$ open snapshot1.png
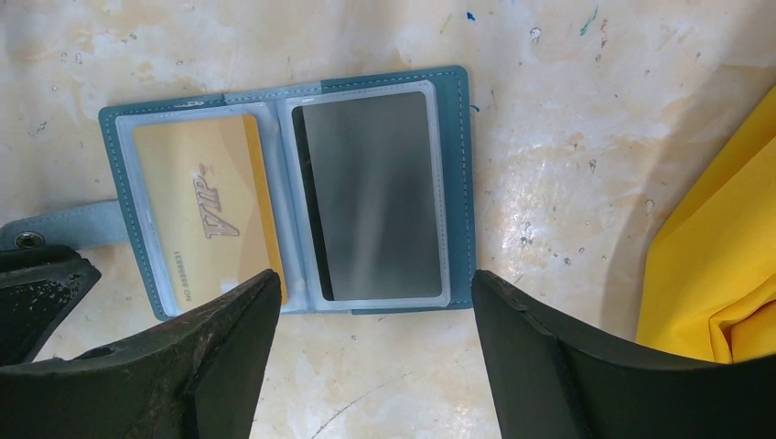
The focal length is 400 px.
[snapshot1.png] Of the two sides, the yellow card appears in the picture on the left.
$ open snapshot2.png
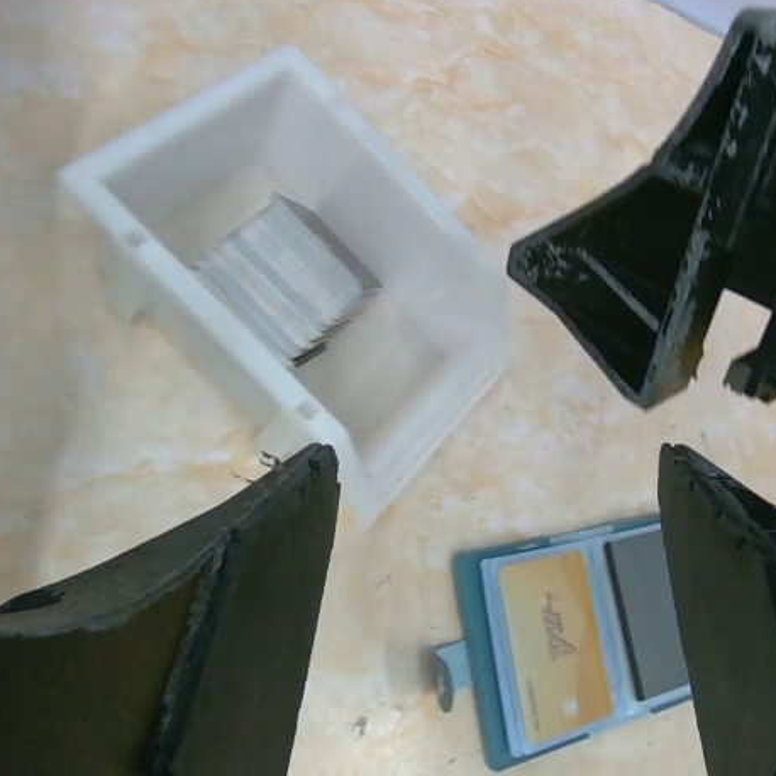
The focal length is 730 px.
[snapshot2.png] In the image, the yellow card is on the right.
